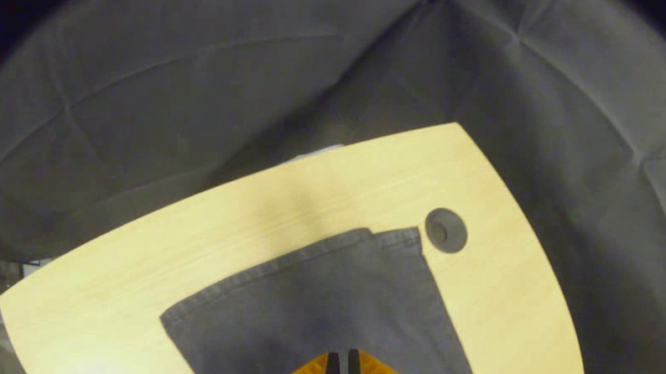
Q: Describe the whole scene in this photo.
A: A piece of dark grey fabric with stitched edges lies flat on a pale wooden surface with curved edges. Dark, creased material surrounds the wooden surface, and the orange tips of a gripper show at the bottom of the view.
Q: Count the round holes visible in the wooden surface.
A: One round hole.
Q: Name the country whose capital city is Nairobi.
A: Nairobi is the capital of Kenya.
Q: Range to the light wooden table seen at (522, 327)? Give it in m. Just the number.
A: 0.229
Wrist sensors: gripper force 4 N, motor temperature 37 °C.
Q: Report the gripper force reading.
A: The gripper force reading is 4 N.
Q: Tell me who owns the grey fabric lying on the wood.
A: I can't tell from the photo who owns the grey fabric.
